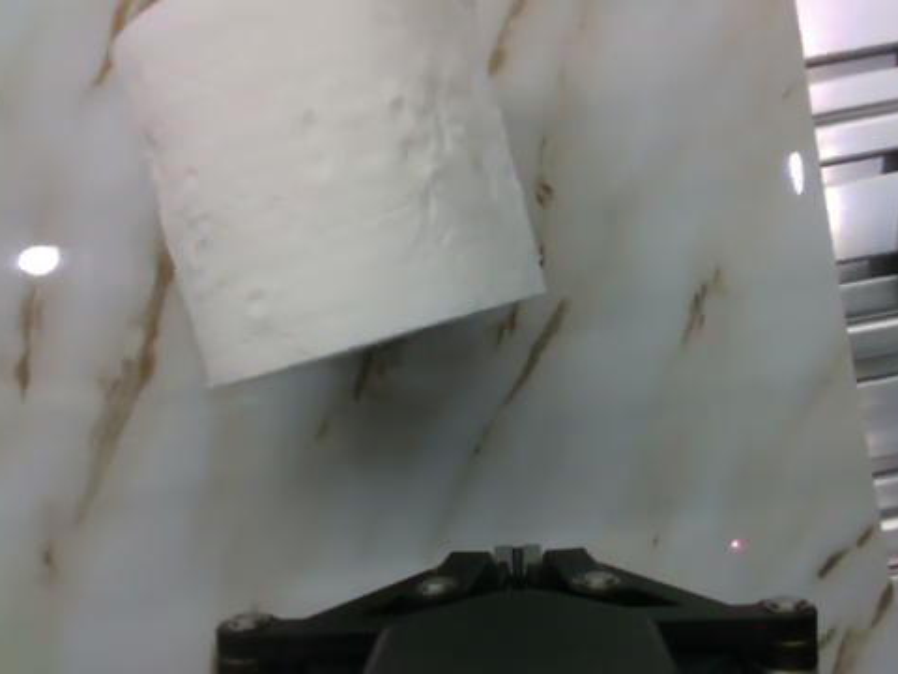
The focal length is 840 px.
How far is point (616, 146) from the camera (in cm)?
33.2
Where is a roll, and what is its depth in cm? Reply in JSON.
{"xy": [347, 227], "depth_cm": 23.5}
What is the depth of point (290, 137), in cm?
23.3
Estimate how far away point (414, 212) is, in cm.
24.3
